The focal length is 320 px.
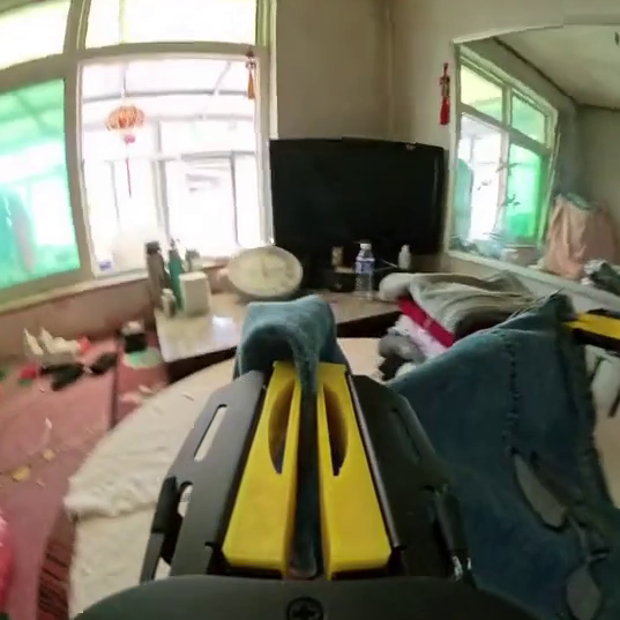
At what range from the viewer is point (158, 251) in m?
1.368

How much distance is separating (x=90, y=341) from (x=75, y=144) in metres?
0.994

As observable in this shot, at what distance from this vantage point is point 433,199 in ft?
5.031

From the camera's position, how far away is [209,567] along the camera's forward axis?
0.050 m

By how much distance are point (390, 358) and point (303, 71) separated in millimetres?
1599

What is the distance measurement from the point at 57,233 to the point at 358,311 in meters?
1.554

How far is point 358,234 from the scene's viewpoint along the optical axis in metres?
1.575

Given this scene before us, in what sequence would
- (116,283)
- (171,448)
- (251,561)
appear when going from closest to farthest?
(251,561) → (171,448) → (116,283)

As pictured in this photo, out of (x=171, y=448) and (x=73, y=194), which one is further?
(x=73, y=194)

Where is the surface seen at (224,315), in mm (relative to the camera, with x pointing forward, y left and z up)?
(1337, 359, -18)

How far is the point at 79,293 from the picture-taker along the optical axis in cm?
128.8

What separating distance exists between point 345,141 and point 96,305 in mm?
1395

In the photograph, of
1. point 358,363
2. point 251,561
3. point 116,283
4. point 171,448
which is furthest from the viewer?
point 116,283

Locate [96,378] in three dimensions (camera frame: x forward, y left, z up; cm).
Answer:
(106.2, 82.0, -23.3)

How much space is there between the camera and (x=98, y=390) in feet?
3.232

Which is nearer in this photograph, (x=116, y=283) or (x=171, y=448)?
(x=171, y=448)

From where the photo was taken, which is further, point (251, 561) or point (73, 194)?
point (73, 194)

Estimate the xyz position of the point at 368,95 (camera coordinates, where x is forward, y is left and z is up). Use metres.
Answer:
(1.739, -0.346, 1.311)

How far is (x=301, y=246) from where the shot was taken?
5.235 ft

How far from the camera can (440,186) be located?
4.998 ft

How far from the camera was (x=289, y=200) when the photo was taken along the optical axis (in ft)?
5.012

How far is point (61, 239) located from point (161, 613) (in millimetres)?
1885

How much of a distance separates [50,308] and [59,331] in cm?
11.9
